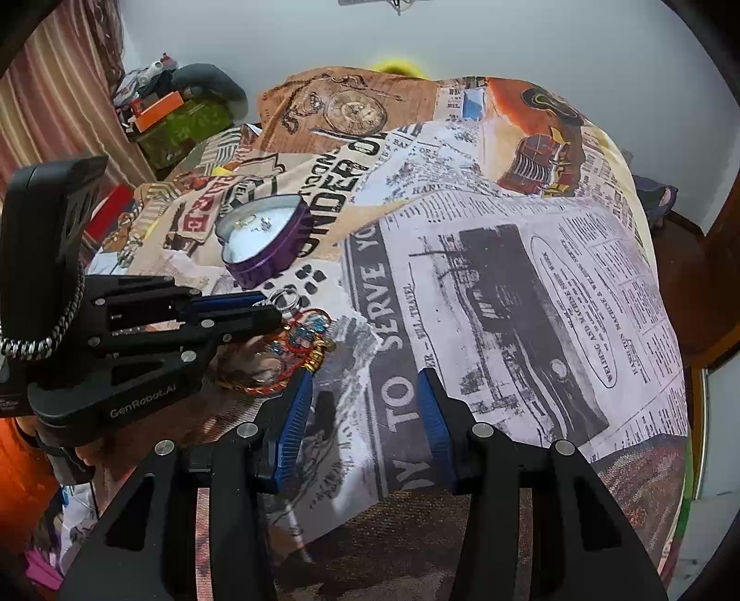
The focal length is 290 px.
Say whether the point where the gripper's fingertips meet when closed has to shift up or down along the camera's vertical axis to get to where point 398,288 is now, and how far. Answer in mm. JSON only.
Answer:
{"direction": "up", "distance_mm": 47}

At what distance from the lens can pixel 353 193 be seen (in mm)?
293

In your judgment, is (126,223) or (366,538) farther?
(126,223)

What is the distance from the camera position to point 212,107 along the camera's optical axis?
1.192m

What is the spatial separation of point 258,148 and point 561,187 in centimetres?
53.5

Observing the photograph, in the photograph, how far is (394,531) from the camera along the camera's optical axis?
84mm

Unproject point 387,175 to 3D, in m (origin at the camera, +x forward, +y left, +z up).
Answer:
(0.303, -0.030, 0.149)

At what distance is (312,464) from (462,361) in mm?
93

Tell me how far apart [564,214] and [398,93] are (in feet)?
1.703

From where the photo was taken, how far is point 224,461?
0.062 m

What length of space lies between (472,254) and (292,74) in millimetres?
1545

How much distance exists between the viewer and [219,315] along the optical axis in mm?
140

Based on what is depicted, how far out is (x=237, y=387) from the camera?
5.77 inches

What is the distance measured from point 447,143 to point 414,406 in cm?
35.0

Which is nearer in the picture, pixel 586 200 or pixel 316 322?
pixel 316 322

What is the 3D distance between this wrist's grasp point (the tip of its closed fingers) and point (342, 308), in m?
0.059

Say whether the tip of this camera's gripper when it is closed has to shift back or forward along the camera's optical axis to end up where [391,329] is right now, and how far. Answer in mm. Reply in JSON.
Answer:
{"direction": "forward", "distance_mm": 32}

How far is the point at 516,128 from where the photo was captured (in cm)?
38.4

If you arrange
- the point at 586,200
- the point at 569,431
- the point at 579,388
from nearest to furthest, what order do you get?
1. the point at 569,431
2. the point at 579,388
3. the point at 586,200

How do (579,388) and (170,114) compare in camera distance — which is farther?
(170,114)

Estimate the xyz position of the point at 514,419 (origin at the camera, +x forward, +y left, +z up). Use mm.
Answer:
(119, -77, -57)

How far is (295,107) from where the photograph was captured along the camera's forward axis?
0.467 m

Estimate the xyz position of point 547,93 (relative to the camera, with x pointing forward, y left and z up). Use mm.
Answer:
(397, -417, 473)

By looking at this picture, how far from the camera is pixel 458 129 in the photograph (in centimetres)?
33.9

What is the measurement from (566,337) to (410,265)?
11.8cm

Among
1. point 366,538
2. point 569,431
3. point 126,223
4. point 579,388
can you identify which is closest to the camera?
point 366,538

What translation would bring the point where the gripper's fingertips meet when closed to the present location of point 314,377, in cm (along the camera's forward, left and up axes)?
(1.8, 2.6, -0.2)
